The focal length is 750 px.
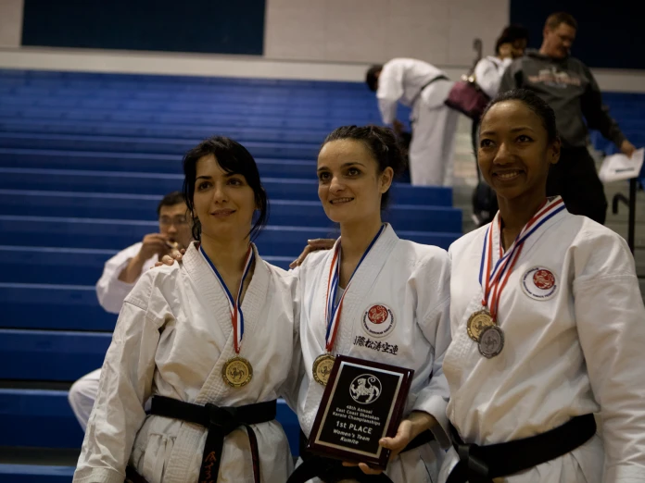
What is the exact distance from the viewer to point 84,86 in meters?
9.47

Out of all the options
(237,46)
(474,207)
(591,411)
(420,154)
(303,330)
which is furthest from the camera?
(237,46)

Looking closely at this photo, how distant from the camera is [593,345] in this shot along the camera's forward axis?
162 centimetres

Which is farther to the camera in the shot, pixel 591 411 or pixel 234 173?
pixel 234 173

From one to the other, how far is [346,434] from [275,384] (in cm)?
31

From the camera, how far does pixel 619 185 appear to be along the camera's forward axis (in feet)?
20.3

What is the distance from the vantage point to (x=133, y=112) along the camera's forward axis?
8.56 meters

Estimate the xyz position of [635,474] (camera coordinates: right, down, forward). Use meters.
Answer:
(0.63, 0.47, 1.52)

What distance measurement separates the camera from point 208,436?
1861 mm

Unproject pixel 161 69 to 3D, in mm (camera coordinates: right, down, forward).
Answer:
(-2156, -2305, 10127)

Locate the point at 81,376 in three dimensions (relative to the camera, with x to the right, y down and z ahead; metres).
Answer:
(-1.16, 0.65, 3.62)

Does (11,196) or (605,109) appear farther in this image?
(11,196)

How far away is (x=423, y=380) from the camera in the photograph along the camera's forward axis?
1.88 m

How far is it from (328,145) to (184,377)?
2.37ft

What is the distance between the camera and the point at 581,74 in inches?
150

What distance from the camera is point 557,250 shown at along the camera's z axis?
1708mm

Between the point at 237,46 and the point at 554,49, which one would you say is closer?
the point at 554,49

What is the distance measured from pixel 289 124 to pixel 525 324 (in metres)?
6.72

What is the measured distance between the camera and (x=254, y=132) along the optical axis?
748 cm

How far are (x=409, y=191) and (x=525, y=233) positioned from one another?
377 centimetres

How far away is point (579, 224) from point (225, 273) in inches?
36.8

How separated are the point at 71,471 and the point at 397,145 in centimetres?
187

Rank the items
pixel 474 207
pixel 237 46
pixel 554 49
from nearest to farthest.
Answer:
pixel 554 49, pixel 474 207, pixel 237 46
